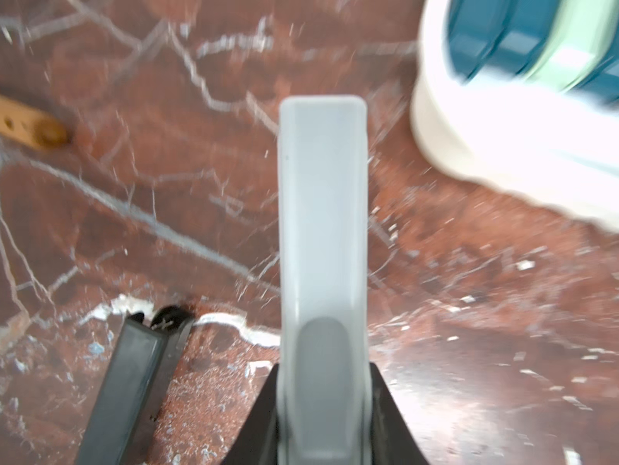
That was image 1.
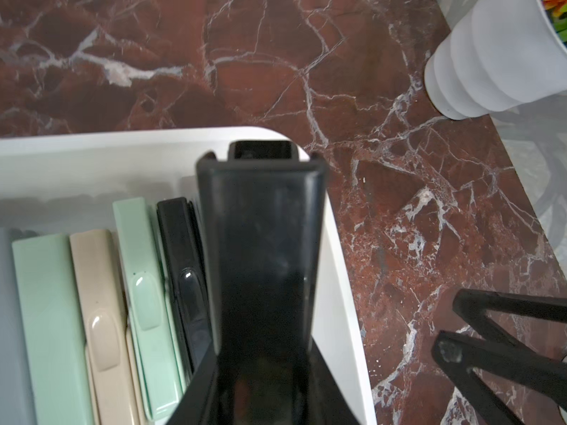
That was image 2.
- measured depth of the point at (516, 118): 397 millimeters.
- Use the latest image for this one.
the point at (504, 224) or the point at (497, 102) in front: The point at (497, 102).
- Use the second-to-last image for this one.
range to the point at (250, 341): 177 millimeters.
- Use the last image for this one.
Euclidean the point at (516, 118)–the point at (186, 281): 517 millimeters.
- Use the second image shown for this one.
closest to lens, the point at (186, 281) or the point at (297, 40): The point at (186, 281).
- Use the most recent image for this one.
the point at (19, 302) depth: 125 millimeters.
